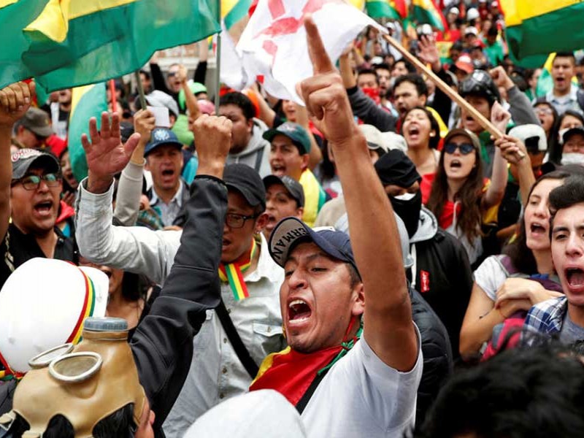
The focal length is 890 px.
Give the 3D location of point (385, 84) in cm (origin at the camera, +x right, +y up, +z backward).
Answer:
(136, 195, -1292)

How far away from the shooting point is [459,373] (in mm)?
1502

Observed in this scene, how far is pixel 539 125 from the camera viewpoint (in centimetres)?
686

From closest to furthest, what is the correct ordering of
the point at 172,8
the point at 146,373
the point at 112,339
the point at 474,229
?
the point at 112,339
the point at 146,373
the point at 172,8
the point at 474,229

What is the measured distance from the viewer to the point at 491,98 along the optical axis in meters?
7.72

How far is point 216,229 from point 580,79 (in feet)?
35.4

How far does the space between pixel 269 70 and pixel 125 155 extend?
1.58m

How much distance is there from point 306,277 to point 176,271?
0.44 m

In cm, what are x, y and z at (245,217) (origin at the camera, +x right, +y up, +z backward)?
(-20, 0, -391)

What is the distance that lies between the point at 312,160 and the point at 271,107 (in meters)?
3.60

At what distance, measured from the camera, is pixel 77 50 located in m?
3.99

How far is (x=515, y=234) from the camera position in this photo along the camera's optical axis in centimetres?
494

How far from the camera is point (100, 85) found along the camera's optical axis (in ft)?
19.3

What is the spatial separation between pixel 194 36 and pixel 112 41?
1.23 feet

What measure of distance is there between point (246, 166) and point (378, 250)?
1.88m

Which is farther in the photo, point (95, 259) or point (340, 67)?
point (340, 67)

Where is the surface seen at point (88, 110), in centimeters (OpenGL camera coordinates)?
(-135, 72, -594)

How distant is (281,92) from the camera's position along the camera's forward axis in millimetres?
4723

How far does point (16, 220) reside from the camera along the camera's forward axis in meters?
4.51

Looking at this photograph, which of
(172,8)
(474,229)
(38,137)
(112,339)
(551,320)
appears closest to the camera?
(112,339)

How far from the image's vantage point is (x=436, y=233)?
5.17 m

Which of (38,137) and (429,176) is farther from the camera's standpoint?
(38,137)

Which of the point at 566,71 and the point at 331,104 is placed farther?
the point at 566,71
